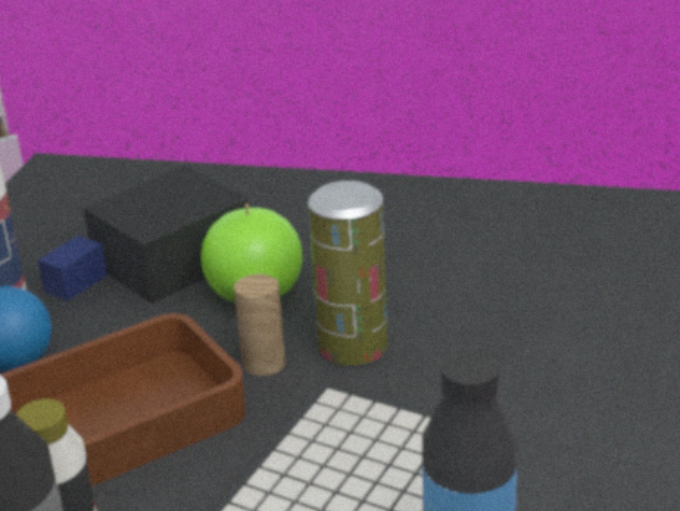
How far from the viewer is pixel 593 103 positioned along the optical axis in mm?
2865

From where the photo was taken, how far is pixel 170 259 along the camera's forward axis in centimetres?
100.0

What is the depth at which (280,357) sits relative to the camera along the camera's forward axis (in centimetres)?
91.3

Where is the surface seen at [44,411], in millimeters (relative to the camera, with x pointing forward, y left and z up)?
(732, 180, -95)

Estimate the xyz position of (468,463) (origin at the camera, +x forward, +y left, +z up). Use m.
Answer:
(0.644, -0.067, -0.109)

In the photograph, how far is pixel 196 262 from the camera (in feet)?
3.352

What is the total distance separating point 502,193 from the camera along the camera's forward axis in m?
1.143

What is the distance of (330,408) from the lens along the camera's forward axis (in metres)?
0.846

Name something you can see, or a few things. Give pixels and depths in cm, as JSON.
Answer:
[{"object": "ball", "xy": [6, 329], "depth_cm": 88.7}, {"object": "box", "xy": [159, 230], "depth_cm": 99.2}, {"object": "tray", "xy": [136, 389], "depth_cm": 89.8}]

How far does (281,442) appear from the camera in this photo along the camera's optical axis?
2.678ft

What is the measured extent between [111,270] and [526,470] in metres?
0.413

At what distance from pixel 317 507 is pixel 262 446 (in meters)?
0.092

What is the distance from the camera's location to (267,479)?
2.575ft
